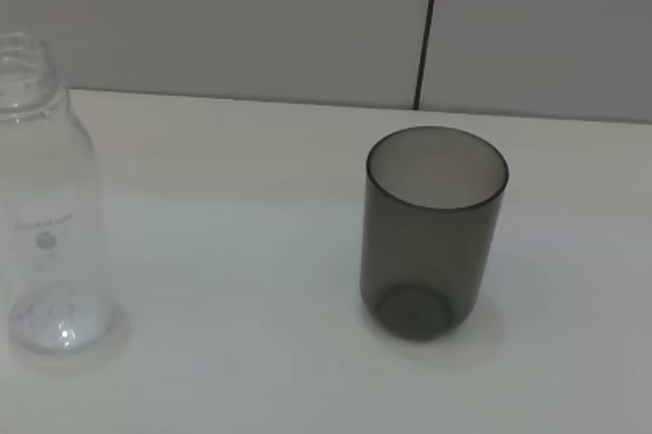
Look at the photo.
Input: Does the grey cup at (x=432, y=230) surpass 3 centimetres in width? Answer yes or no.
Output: yes
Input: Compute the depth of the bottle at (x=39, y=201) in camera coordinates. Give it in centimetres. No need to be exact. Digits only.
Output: 44
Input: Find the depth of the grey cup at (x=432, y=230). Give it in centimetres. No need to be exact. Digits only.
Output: 48
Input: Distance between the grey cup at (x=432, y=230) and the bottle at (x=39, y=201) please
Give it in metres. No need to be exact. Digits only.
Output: 0.19
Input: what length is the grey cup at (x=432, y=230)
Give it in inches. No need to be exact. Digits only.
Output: 5
